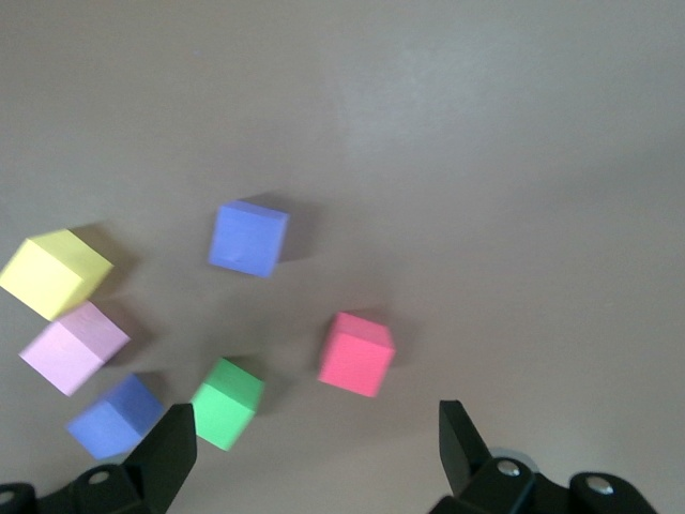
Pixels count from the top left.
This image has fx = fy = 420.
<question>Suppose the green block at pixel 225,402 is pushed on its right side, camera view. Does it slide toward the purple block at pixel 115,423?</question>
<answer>yes</answer>
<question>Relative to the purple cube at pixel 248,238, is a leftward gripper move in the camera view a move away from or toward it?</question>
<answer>toward</answer>
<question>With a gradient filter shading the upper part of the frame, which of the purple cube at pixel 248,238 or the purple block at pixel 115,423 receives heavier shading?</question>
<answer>the purple cube</answer>
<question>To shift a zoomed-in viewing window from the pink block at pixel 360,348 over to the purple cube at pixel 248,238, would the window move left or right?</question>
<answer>left</answer>
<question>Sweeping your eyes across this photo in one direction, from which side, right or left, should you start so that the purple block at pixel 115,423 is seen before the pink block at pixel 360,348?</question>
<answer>left</answer>
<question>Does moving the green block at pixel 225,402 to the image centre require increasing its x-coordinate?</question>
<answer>yes</answer>
